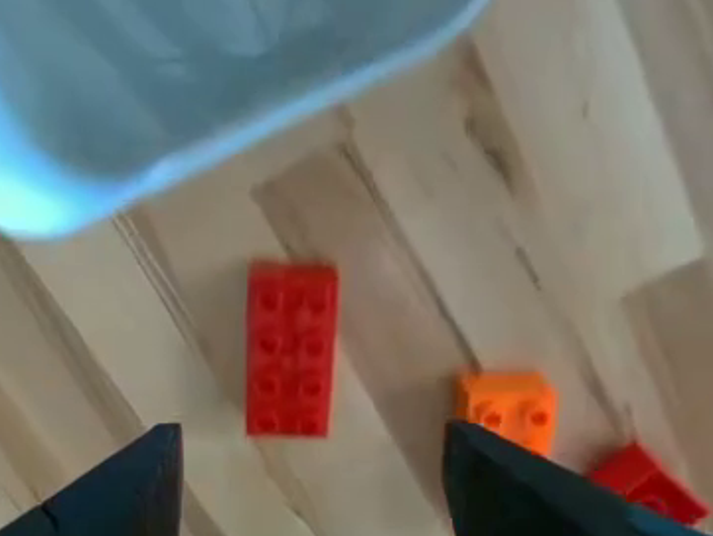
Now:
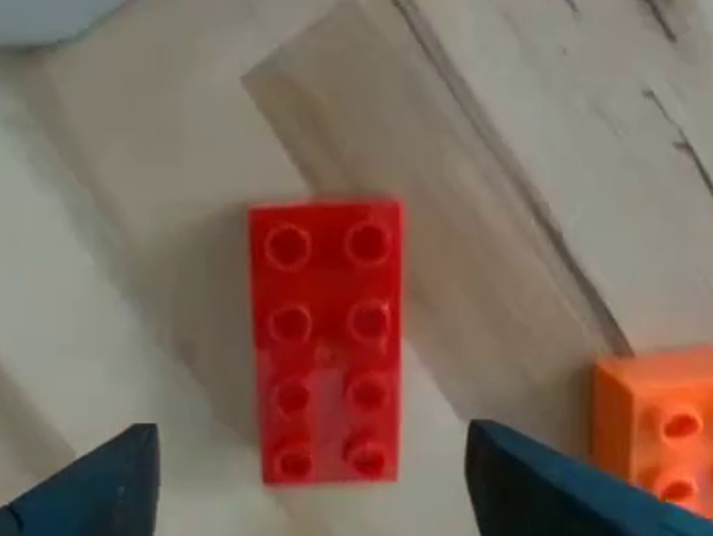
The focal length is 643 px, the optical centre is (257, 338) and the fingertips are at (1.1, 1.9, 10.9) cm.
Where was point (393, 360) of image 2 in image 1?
[328, 370]
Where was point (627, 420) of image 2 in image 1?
[466, 413]
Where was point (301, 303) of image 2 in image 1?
[275, 333]
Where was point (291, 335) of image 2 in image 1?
[268, 350]
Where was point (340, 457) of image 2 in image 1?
[293, 422]
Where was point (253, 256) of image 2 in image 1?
[249, 304]
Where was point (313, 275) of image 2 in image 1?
[283, 318]
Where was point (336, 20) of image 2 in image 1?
[311, 162]
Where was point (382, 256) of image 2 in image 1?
[325, 310]
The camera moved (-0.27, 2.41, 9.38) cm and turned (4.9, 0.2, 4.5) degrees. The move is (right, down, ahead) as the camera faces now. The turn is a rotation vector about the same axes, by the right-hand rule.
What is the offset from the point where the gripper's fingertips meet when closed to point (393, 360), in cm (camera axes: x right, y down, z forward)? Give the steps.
Same point in image 1: (328, 370)
Lens distortion: small
With the camera's turn undone = (328, 370) rotated by (-4.9, -0.2, -4.5) degrees = (331, 420)
Shift in x = 331 − 393 = -62 px
Pixels from centre = 331 − 257 = 74 px
Depth = (focal length × move right − pixels from centre × move ahead) ÷ shift = (643 × (-0.27) − 74 × 9.38) ÷ (-62) = (-173.61 − 694.12) ÷ (-62) = -867.73 ÷ (-62) = 14.0 cm
Right of the camera = (x − centre x) × depth ÷ focal length = (393 − 257) × 14.0 ÷ 643 = 3.0 cm
Down from the camera = (y − centre y) × depth ÷ focal length = (360 − 338) × 14.0 ÷ 643 = 0.5 cm
From the fingertips = (right, down, depth) − fingertips = (3.0, 0.5, 14.0) − (1.1, 1.9, 10.9) = (1.9, -1.4, 3.1) cm
Between the fingers? no
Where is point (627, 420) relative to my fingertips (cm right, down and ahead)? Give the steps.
Same point in image 1: (466, 413)
Lens distortion: small
With the camera's turn undone = (466, 413) rotated by (-4.9, -0.2, -4.5) degrees = (474, 452)
Shift in x = 474 − 627 = -153 px
Pixels from centre = 474 − 257 = 217 px
Depth = (focal length × move right − pixels from centre × move ahead) ÷ shift = (643 × (-0.27) − 217 × 9.38) ÷ (-153) = (-173.61 − 2035.46) ÷ (-153) = -2209.07 ÷ (-153) = 14.4 cm
Right of the camera = (x − centre x) × depth ÷ focal length = (627 − 257) × 14.4 ÷ 643 = 8.3 cm
Down from the camera = (y − centre y) × depth ÷ focal length = (420 − 338) × 14.4 ÷ 643 = 1.8 cm
From the fingertips = (right, down, depth) − fingertips = (8.3, 1.8, 14.4) − (1.1, 1.9, 10.9) = (7.2, -0.1, 3.5) cm
Between the fingers? no
